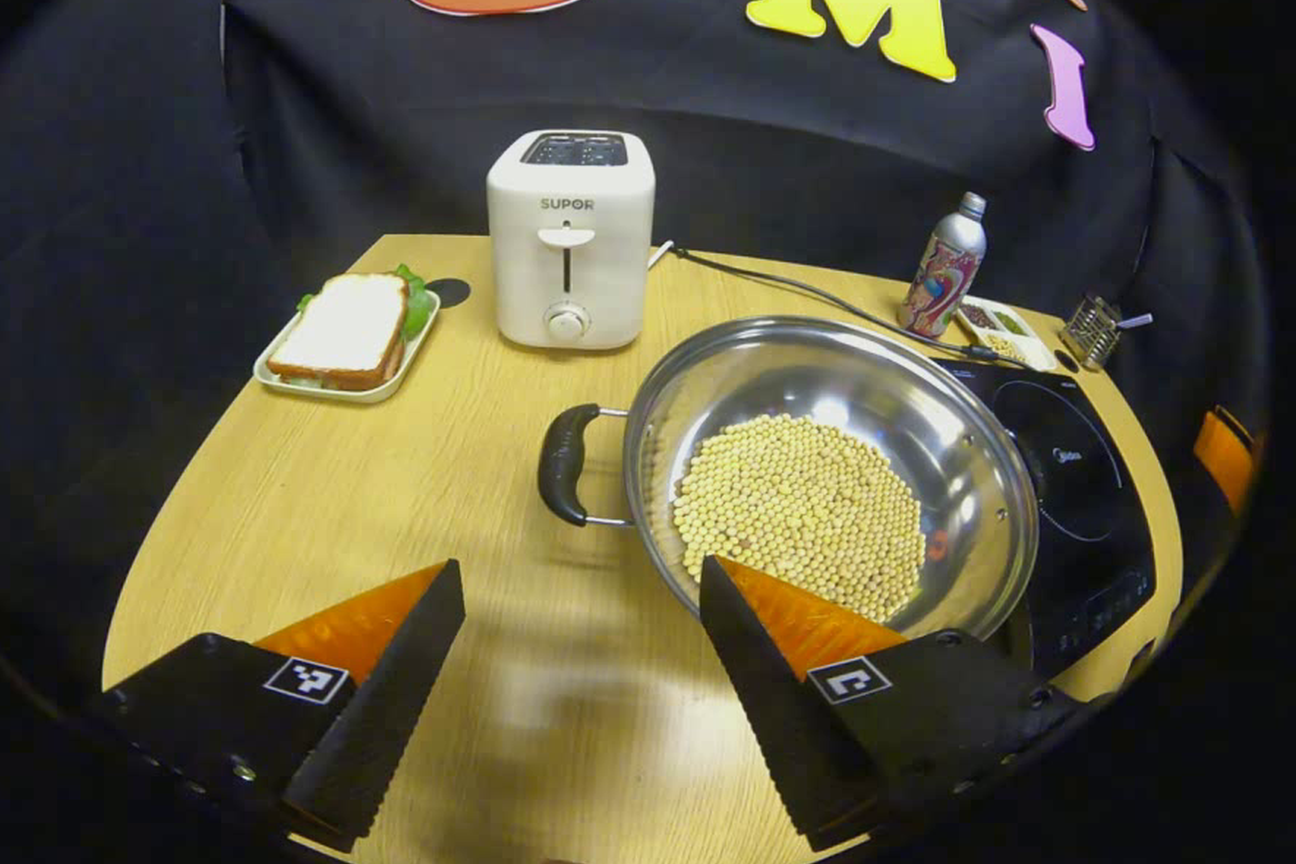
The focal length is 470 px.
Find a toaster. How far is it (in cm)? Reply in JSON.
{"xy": [573, 177], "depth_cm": 29.0}
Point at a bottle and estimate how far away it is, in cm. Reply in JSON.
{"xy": [956, 243], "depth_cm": 34.3}
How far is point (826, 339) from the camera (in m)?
0.300
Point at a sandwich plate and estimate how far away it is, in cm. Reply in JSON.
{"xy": [267, 378], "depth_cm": 30.7}
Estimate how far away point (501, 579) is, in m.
0.227
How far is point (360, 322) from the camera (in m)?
0.332
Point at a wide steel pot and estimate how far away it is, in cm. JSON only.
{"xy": [775, 363], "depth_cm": 30.6}
